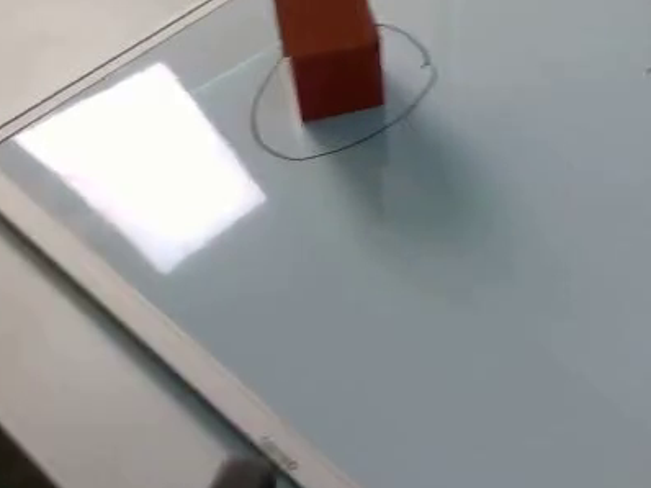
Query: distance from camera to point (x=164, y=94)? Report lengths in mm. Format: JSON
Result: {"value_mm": 611}
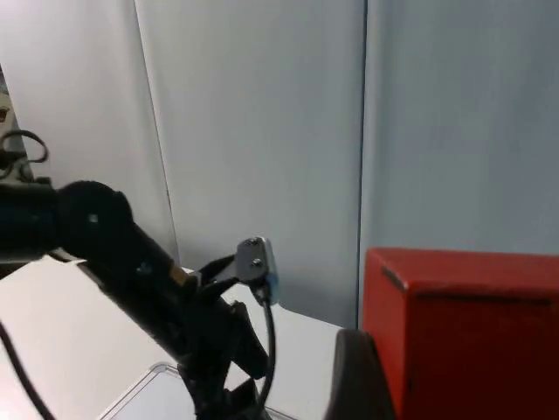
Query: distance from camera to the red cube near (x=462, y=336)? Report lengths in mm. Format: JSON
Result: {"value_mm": 91}
